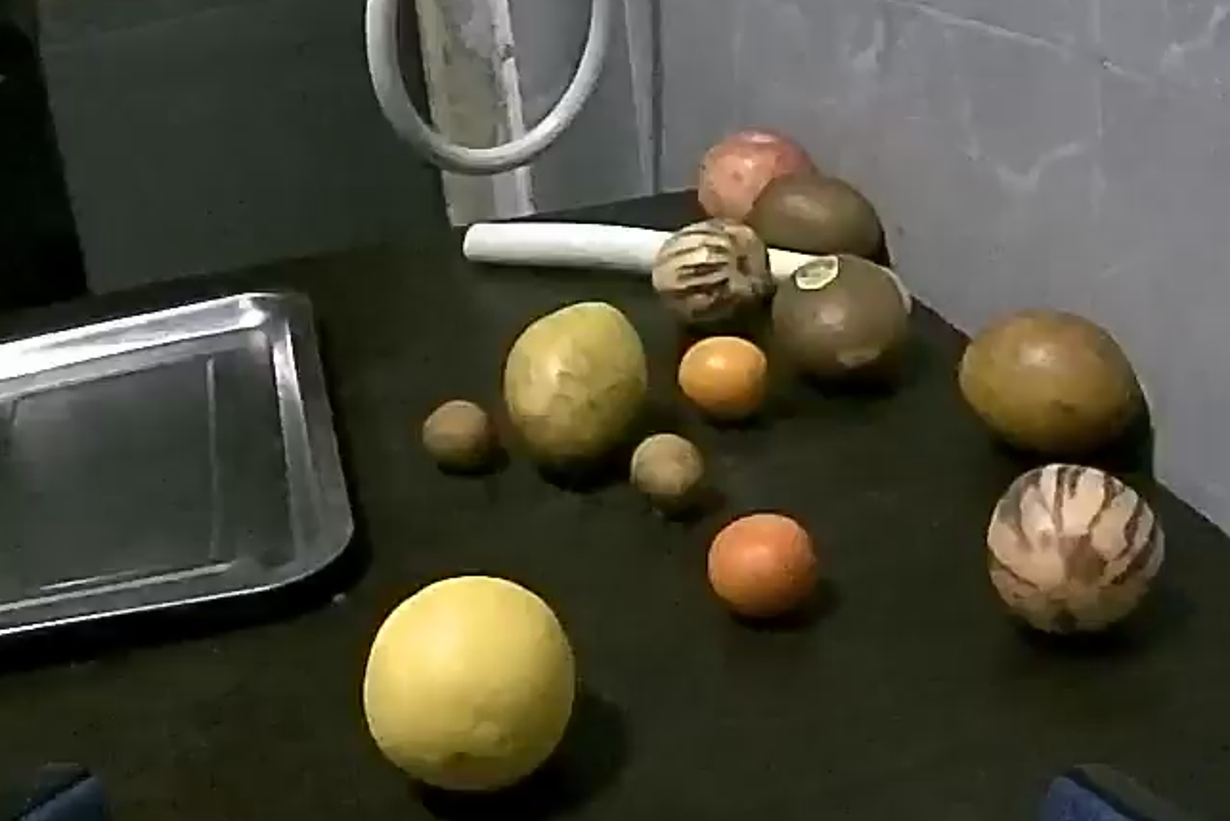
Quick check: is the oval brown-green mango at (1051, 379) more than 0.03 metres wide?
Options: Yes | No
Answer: Yes
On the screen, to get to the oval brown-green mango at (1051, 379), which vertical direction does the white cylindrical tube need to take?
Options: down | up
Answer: down
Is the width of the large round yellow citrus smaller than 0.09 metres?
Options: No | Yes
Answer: Yes
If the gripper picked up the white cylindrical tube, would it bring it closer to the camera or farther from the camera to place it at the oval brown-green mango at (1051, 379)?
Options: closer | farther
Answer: closer
